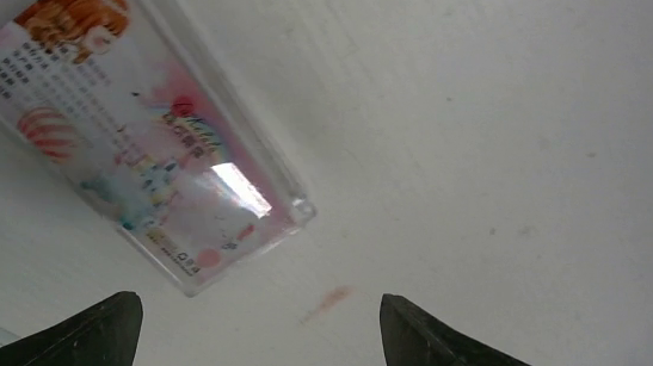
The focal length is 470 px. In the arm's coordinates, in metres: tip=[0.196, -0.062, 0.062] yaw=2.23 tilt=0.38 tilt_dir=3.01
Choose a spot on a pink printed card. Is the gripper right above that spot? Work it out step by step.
Pink printed card: pixel (129, 137)
Where the gripper would land: (231, 225)
Gap right in the picture ≈ -0.032 m
Gap up in the picture ≈ 0.041 m
Picture right, in the arm's axes = (cos(yaw), sin(yaw)) = (cos(2.23), sin(2.23)) = (-0.612, 0.790)
Picture up, in the arm's axes = (-sin(yaw), cos(yaw)) = (-0.790, -0.612)
Move = gap right * picture right + gap up * picture up = -0.032 * (-0.612, 0.790) + 0.041 * (-0.790, -0.612) = (-0.013, -0.050) m
New position = tip + move = (0.196, -0.062) + (-0.013, -0.050) = (0.183, -0.112) m
Length of the move = sqrt((-0.013)^2 + (-0.050)^2) = 0.052 m
Lined up (within 0.02 m)? 0.052 >= 0.02, so no
